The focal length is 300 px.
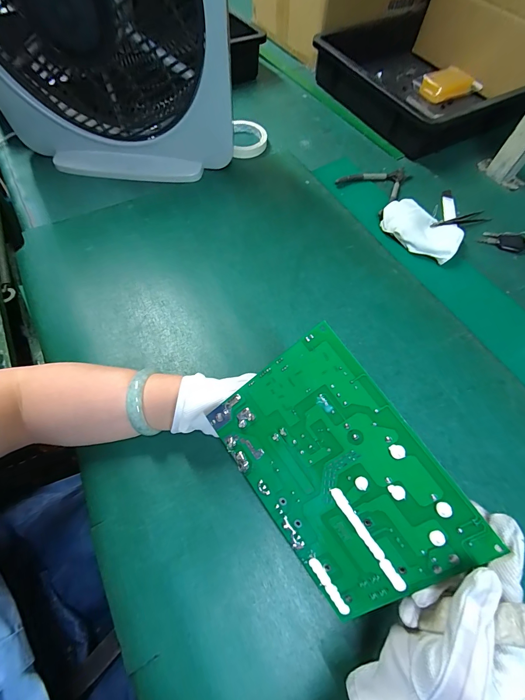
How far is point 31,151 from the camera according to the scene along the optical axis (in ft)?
1.78

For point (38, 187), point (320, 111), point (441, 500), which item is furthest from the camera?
point (320, 111)

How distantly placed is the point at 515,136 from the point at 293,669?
81.5 centimetres

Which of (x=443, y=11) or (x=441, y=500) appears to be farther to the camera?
(x=443, y=11)

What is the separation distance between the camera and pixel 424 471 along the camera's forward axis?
21.9 cm

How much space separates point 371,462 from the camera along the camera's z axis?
0.761 ft

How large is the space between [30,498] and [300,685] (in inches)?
17.36

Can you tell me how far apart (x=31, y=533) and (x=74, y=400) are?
0.21 meters

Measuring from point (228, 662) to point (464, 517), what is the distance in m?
0.23

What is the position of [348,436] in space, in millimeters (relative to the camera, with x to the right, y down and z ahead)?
(67, 67, 237)

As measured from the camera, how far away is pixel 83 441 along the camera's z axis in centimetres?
31.8

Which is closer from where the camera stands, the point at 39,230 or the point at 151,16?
the point at 151,16

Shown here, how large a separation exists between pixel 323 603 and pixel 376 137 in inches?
30.77

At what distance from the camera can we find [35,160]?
53.9 cm

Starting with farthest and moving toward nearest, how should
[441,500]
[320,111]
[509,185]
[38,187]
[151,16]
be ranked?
1. [320,111]
2. [509,185]
3. [38,187]
4. [151,16]
5. [441,500]

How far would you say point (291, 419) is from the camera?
9.97 inches

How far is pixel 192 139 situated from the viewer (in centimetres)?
50.6

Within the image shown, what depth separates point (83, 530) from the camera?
370mm

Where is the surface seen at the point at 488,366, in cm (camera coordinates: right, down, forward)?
(29.9, 2.2, 40.3)

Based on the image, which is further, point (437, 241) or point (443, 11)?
point (443, 11)

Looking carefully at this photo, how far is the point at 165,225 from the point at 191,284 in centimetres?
12.6

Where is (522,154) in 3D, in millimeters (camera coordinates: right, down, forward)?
(460, -347, 540)

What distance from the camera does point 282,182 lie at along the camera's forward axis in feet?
1.78
